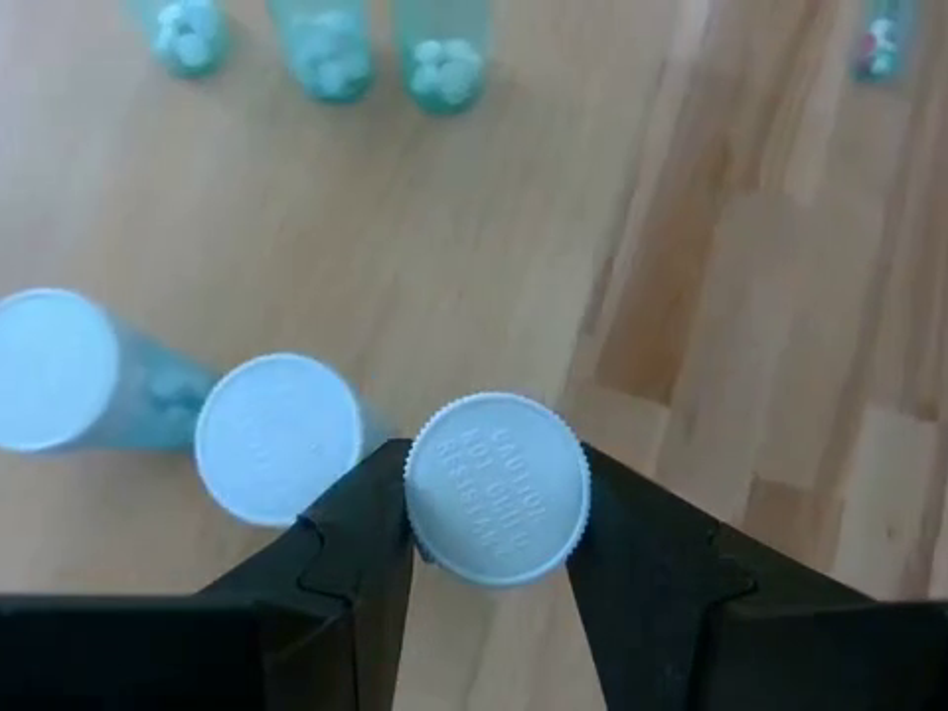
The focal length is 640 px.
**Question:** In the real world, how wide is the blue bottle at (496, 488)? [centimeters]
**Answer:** Roughly 2.5 centimeters

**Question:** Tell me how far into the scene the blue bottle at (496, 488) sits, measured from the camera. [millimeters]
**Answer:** Roughly 87 millimeters

